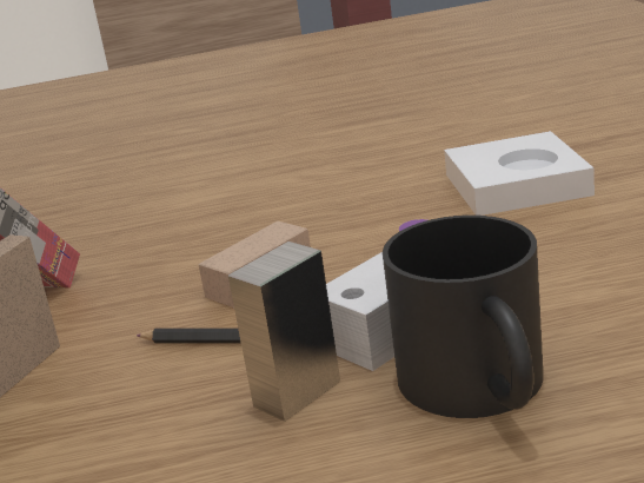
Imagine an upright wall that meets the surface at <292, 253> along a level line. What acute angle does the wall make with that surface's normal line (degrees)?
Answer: Approximately 0 degrees
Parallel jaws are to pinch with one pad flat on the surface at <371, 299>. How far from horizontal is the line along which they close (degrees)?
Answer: Approximately 90 degrees
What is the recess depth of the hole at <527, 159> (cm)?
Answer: Approximately 0.9 cm
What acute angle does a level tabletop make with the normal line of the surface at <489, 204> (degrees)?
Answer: Approximately 0 degrees
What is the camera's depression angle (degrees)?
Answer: Approximately 25 degrees
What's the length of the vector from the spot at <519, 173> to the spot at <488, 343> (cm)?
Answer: Approximately 27.0 cm
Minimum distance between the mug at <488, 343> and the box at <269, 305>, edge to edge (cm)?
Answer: Approximately 3.1 cm
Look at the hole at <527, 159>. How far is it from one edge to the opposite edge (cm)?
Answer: Approximately 4.4 cm
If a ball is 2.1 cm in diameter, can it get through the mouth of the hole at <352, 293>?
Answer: No
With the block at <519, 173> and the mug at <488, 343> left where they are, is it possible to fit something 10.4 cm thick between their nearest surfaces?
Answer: Yes
